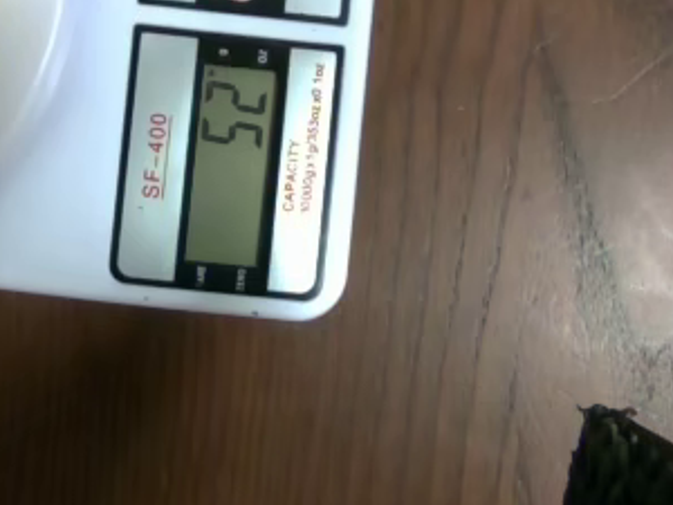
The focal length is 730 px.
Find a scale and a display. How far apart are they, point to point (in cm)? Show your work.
Scale: pixel (124, 171), depth ≈ 19.5 cm
Display: pixel (238, 88), depth ≈ 19.6 cm
Offset in the image plane ≈ 3.8 cm
Depth offset = 19.6 − 19.5 = 0.1 cm
Distance = √(offset in the image plane² + depth offset²) = √(3.8² + 0.1²) = 3.8 cm
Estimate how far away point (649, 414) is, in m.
0.20
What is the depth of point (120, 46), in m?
0.20
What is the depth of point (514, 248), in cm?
20.2
